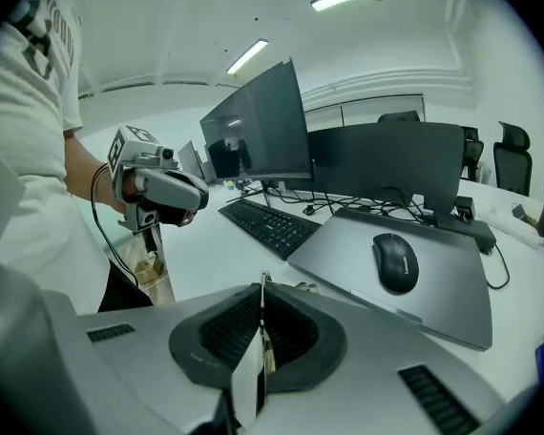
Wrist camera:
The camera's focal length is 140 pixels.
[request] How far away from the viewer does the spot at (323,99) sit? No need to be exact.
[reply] The camera is 261 cm from the spot at (323,99).
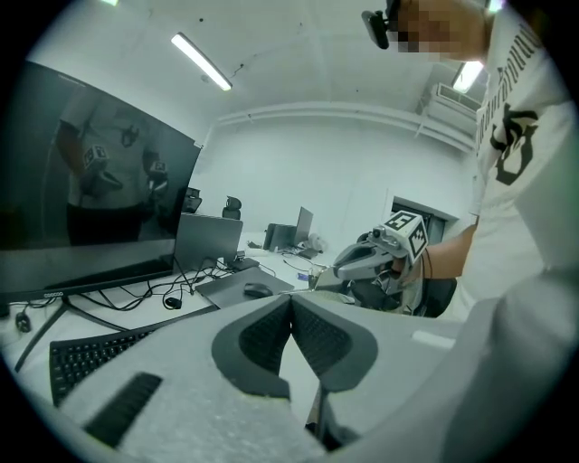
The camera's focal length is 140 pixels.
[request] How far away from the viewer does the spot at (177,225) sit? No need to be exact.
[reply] The camera is 30 cm from the spot at (177,225).
